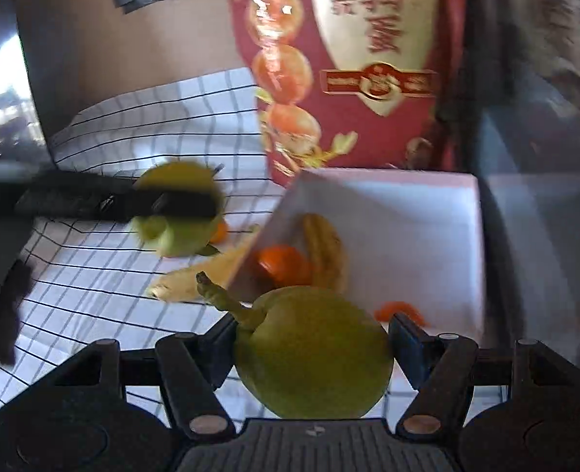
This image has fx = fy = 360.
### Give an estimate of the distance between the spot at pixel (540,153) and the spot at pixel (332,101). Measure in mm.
Approximately 217 millimeters.

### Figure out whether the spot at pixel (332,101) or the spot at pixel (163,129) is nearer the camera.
the spot at pixel (332,101)

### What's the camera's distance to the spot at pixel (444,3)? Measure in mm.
I'd estimate 270 millimeters.

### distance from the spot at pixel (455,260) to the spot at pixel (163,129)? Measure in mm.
I get 477 millimeters.

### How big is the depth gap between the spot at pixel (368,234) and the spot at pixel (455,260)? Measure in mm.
Estimated 54 millimeters.

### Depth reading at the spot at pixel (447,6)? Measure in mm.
Somewhere near 272 millimeters.

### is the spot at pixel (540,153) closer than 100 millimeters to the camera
no

